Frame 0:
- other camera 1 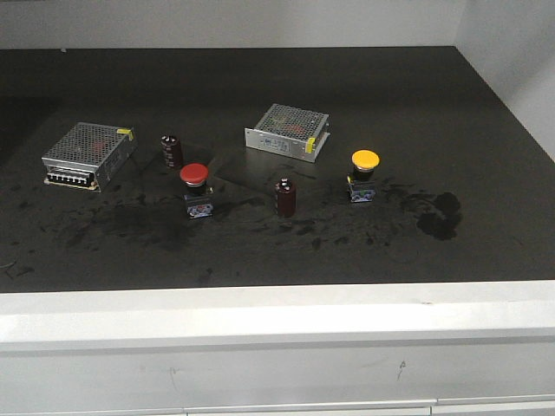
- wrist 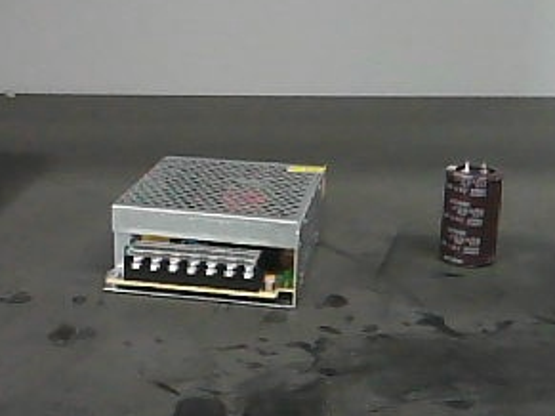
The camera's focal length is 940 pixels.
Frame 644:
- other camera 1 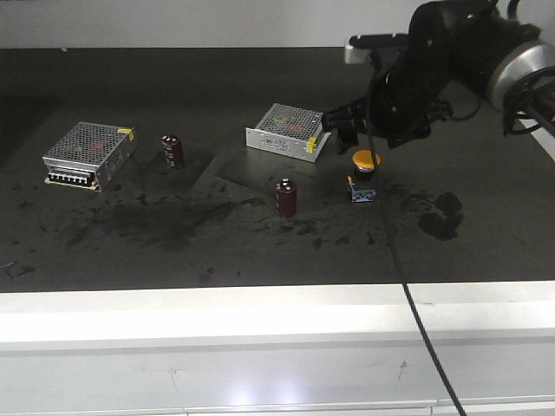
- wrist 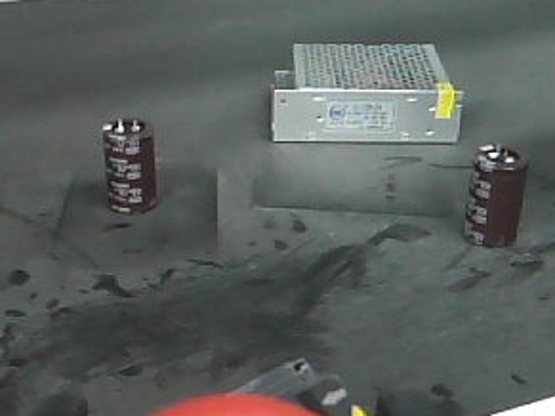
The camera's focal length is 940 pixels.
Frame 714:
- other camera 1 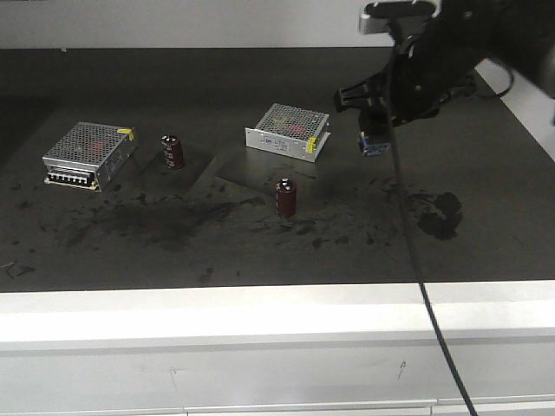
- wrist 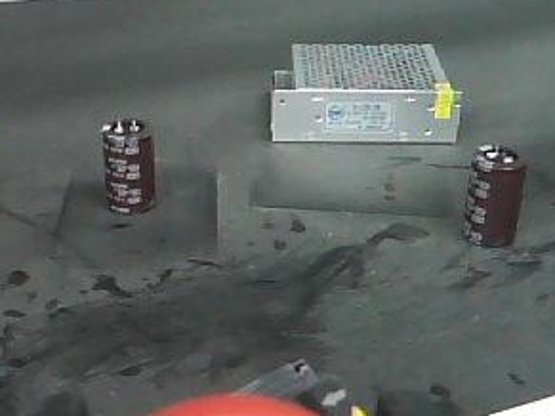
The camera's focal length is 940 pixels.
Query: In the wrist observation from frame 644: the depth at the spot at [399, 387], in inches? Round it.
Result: roughly 17 inches
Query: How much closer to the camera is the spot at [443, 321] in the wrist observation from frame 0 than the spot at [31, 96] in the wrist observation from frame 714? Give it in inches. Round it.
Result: 11 inches
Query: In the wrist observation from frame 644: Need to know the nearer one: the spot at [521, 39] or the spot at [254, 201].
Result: the spot at [254, 201]
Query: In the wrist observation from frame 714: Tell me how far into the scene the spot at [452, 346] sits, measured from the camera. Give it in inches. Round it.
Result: roughly 18 inches
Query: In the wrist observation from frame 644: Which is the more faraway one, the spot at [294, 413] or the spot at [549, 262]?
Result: the spot at [549, 262]
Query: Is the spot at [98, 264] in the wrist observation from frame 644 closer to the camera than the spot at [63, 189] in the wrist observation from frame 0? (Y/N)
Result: Y
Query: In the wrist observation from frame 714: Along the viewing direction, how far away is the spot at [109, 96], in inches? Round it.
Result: roughly 29 inches
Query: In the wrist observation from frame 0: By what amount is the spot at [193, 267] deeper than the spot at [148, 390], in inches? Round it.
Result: roughly 3 inches
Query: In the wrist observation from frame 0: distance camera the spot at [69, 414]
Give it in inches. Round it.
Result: roughly 14 inches
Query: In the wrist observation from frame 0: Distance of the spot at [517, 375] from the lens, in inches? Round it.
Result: roughly 16 inches
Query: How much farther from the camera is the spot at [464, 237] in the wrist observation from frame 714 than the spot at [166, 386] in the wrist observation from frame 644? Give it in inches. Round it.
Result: 5 inches
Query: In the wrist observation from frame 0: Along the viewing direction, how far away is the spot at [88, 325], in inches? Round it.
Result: roughly 17 inches
